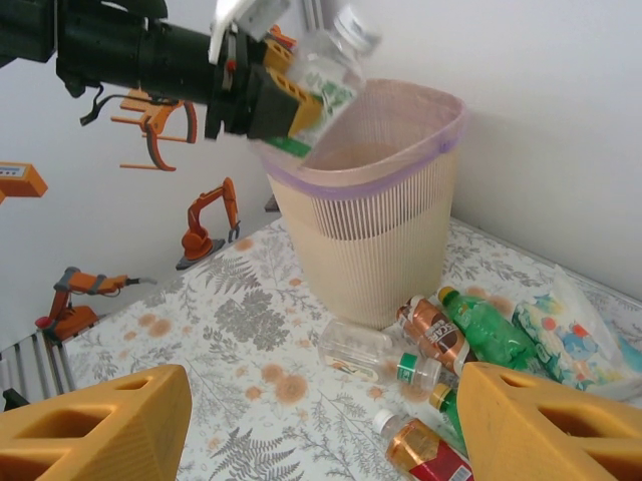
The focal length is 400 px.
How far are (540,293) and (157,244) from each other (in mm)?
722

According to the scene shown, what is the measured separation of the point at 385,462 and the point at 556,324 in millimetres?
276

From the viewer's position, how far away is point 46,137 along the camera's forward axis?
0.63m

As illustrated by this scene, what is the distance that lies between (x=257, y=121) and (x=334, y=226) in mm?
173

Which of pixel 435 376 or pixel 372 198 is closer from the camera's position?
pixel 372 198

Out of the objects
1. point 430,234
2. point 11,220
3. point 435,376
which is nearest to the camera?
point 435,376

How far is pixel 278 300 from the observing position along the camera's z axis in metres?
0.70

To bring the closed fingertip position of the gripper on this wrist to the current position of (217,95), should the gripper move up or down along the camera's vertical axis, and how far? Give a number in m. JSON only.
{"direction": "up", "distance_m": 0.147}

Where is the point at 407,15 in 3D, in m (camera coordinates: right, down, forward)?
(0.153, -0.400, 0.699)

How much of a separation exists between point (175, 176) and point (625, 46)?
740 millimetres

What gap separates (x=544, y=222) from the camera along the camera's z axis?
2.223 feet

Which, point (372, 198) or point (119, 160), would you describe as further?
point (119, 160)

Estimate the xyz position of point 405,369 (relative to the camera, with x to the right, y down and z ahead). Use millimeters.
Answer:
(108, 167, 509)

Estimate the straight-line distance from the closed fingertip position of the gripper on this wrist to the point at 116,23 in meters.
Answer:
0.30

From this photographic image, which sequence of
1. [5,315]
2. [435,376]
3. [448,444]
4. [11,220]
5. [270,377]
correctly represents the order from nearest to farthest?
[448,444] < [435,376] < [270,377] < [11,220] < [5,315]

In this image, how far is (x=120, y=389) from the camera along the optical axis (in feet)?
0.25

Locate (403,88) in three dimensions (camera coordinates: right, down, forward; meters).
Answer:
(0.119, -0.220, 0.574)

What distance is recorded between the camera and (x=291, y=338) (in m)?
0.63

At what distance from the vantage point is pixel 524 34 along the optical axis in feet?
1.83

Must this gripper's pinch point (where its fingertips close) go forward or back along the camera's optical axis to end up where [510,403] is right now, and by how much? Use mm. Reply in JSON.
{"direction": "back", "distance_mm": 23}

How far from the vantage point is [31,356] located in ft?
2.29

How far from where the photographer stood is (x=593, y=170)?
571 mm

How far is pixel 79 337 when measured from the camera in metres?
0.72

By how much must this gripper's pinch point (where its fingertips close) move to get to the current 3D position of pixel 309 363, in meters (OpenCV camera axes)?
(-0.019, 0.151, 0.498)

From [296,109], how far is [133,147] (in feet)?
1.66

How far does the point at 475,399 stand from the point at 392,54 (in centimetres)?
79.6

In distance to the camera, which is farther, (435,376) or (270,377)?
(270,377)
